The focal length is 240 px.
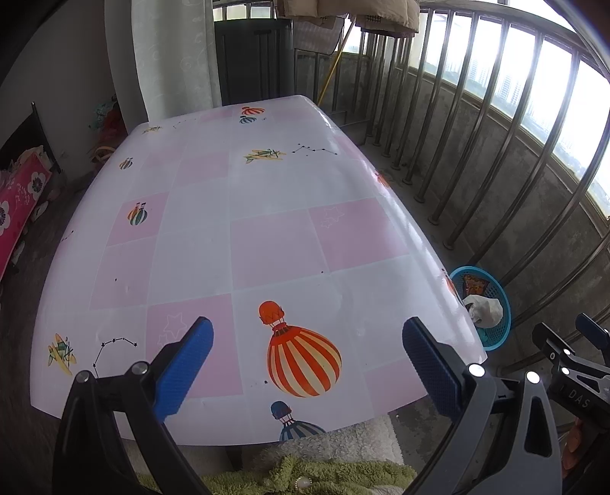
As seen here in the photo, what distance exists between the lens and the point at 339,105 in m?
1.418

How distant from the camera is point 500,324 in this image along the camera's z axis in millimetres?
461

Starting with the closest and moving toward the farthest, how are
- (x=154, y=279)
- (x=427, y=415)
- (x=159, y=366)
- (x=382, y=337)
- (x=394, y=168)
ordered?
(x=159, y=366), (x=382, y=337), (x=154, y=279), (x=427, y=415), (x=394, y=168)

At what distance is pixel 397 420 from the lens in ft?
1.615

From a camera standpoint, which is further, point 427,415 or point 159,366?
point 427,415

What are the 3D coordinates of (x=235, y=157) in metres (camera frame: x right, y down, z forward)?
(-0.120, -0.171, 0.368)

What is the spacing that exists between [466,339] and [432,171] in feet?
3.058

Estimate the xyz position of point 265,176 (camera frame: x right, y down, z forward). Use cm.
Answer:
(-5.8, -11.9, 33.0)

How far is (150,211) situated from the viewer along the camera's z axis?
0.284 m

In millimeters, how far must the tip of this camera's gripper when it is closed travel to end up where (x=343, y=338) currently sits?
79

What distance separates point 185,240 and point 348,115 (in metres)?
1.403

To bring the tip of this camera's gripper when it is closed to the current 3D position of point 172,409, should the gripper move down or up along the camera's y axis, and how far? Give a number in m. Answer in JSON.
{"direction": "down", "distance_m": 0.019}

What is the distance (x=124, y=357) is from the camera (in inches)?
6.45

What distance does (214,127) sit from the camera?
461 millimetres

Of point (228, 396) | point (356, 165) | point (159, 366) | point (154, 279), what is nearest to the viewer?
point (159, 366)

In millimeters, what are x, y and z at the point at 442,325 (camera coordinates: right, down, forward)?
(138, 70, 198)

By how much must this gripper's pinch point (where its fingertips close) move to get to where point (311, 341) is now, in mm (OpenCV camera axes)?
(6, 38, 60)

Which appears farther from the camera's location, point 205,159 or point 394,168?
point 394,168

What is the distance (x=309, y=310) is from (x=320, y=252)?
0.219 feet

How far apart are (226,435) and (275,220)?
231 mm

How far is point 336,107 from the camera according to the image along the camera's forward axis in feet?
4.640

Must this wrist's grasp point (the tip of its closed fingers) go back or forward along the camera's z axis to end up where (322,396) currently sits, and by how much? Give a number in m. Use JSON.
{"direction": "forward", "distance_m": 0.032}

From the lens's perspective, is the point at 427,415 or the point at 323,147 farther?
the point at 427,415

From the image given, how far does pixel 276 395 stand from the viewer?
162mm

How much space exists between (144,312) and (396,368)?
0.248 m

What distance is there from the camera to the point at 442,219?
3.127 ft

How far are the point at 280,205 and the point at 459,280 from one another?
22.20 inches
